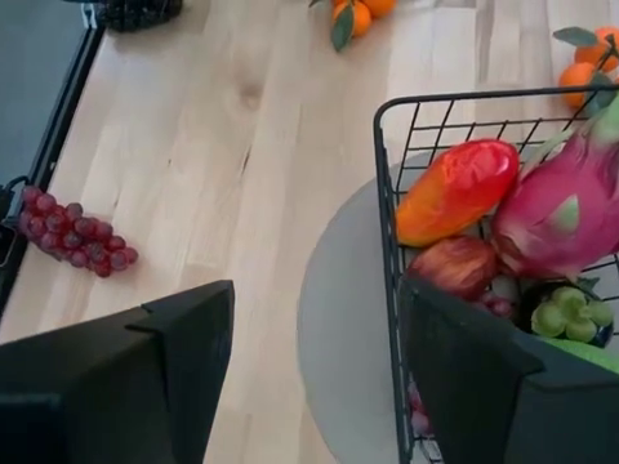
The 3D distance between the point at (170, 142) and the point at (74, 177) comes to 5 inches.
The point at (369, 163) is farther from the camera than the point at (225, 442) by 4 inches.
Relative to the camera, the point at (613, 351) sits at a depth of 15 inches.
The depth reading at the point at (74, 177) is 19 inches.
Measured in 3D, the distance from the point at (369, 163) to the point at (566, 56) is 10 inches.
